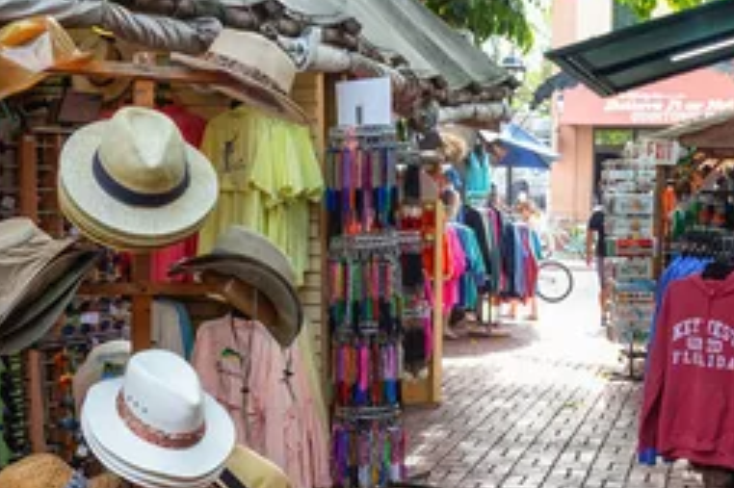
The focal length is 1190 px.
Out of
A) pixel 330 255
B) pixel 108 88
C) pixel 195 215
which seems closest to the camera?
pixel 195 215

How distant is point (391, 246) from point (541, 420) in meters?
3.37

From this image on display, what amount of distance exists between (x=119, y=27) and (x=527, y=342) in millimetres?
10367

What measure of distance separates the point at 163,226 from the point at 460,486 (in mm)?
4628

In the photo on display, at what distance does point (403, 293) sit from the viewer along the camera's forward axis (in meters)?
6.74

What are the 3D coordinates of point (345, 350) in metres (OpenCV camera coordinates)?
(-0.11, 0.59, 6.52)

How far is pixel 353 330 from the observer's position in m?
6.52

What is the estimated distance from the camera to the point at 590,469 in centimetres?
770

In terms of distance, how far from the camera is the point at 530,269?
1579cm

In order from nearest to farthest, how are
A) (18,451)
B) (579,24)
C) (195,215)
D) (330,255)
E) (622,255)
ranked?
(195,215) < (18,451) < (330,255) < (622,255) < (579,24)

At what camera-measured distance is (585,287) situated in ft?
73.5

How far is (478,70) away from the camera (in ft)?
33.4

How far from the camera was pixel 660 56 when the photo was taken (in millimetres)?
6574

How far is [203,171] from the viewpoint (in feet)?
10.6

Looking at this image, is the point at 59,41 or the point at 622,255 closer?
the point at 59,41

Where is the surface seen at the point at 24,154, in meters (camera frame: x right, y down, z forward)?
(-1.56, -0.40, 5.66)

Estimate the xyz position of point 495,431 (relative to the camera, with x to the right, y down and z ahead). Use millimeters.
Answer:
(976, 1424, 8923)

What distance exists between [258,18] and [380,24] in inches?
111

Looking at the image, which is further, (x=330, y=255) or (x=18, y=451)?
(x=330, y=255)

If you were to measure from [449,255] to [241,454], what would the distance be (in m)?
9.28

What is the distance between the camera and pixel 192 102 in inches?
261

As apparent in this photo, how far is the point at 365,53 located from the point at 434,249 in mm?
2893

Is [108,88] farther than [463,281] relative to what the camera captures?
No
